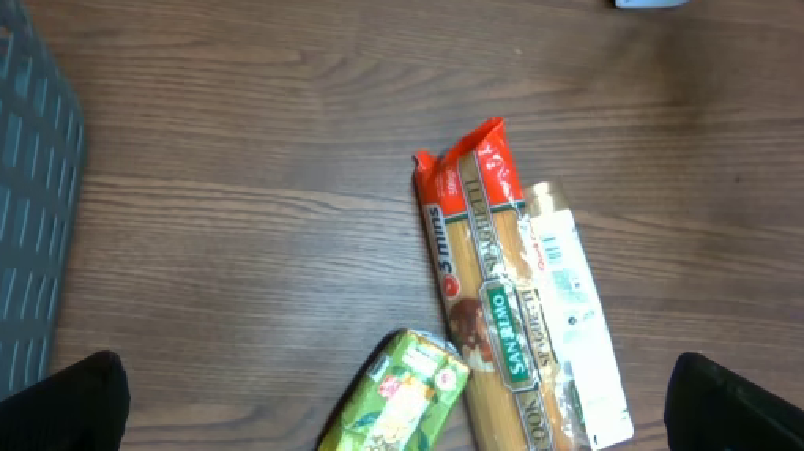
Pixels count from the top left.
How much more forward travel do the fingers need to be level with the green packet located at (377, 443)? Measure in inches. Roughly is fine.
Approximately 7 inches.

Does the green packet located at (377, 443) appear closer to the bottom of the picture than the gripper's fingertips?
Yes.

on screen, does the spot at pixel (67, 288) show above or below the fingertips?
Above.

